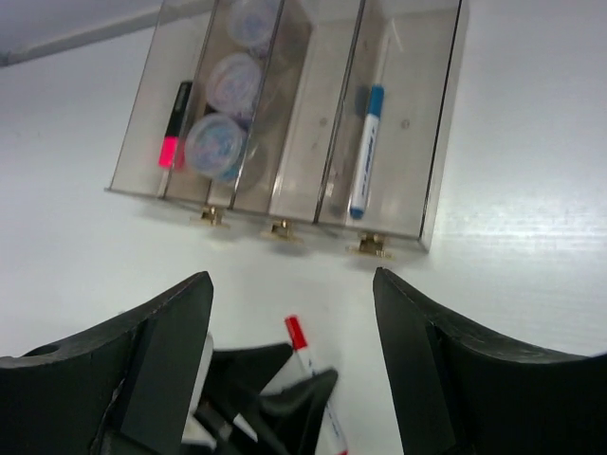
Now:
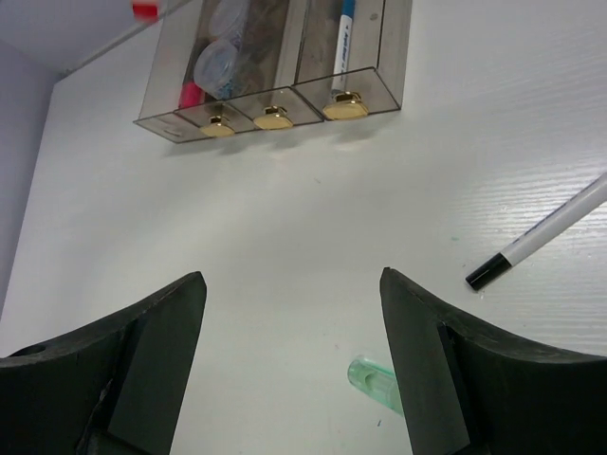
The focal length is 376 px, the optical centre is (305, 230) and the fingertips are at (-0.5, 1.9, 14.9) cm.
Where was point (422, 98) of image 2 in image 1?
[453, 247]
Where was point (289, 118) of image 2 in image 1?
[300, 237]
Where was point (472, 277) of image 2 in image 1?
out of view
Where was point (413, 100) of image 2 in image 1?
[442, 246]
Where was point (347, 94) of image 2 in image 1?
[375, 240]
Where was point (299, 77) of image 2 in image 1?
[320, 214]
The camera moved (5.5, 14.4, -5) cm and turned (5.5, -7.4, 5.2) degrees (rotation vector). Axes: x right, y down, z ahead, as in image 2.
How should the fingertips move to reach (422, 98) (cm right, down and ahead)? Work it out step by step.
In image 1: (453, 247)
Lens distortion: small
With the camera's turn undone = (453, 247) rotated by (-5.5, 7.4, -5.2) degrees = (517, 269)
Disparity in y = 269 - 98 = 171 px
Pixels from centre = 269 - 230 = 39 px
Depth = (focal length * move down - pixels from centre * move ahead) / disparity = (376 * 14.4 - 39 * (-5)) / 171 = (5414.4 - (-195)) / 171 = 5609.4 / 171 = 32.8 cm
Right of the camera ≈ 10.3 cm
Down from the camera ≈ -11.6 cm
Offset = (right, down, depth) - fingertips = (10.3, -11.6, 32.8) - (-0.5, 1.9, 14.9) = (10.8, -13.5, 17.9) cm
Would the fingertips close on that exact spot? no
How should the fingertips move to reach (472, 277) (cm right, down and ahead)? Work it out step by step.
In image 1: out of view, so can't triangulate
Estimated depth ≈ 26.6 cm
Right of the camera = (x - centre x) * depth / focal length = (472 - 305) * 26.6 / 376 = 11.8 cm
Down from the camera = (y - centre y) * depth / focal length = (277 - 230) * 26.6 / 376 = 3.3 cm
Offset = (right, down, depth) - fingertips = (11.8, 3.3, 26.6) - (-0.5, 1.9, 14.9) = (12.3, 1.4, 11.7) cm
Would the fingertips close on that exact spot? no
